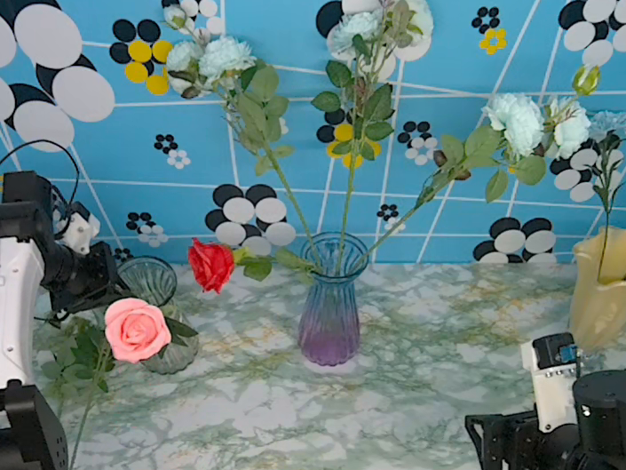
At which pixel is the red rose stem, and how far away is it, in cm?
(261, 266), 88.4 cm
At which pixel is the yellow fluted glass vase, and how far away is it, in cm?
(614, 273), 100.1 cm
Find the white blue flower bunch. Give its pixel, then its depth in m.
(518, 135), 0.752 m
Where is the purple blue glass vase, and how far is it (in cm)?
(331, 318), 107.7 cm
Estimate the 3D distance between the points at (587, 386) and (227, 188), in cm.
73.7
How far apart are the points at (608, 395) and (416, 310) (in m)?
0.657
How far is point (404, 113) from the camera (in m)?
1.011
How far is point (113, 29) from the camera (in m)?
0.915
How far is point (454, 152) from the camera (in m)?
0.816
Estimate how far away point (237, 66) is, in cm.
85.4
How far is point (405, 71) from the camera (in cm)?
96.3
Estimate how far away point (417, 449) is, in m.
0.998
